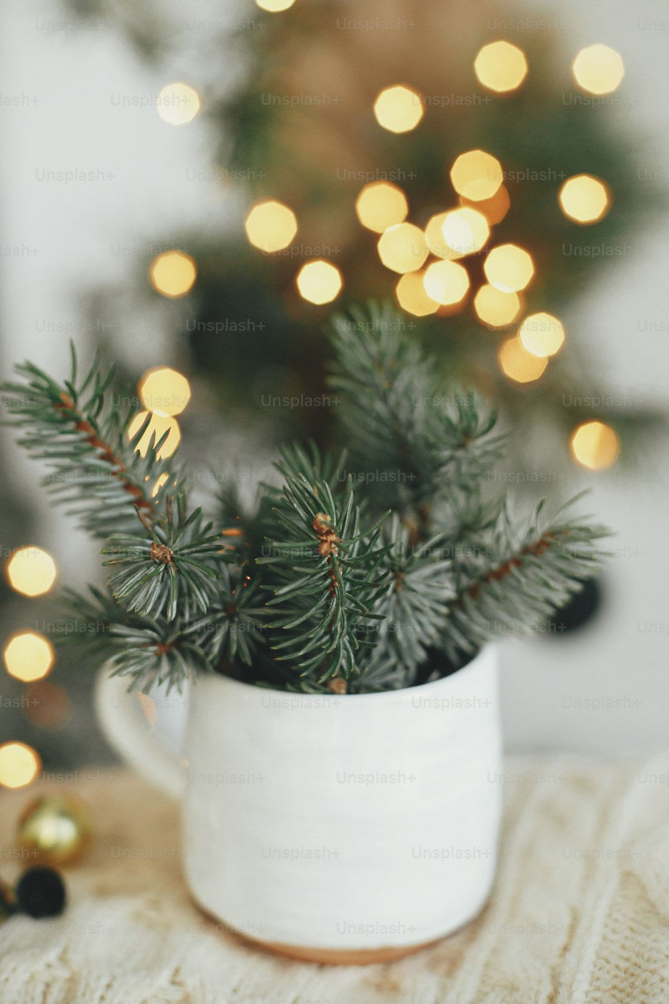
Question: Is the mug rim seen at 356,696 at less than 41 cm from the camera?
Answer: yes

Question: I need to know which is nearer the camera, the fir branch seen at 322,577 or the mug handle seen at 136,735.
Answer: Should be the fir branch.

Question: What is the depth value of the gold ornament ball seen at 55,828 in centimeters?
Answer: It's 38.9 cm away.

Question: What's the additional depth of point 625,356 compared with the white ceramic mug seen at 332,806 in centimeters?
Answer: About 20.5 cm further away.

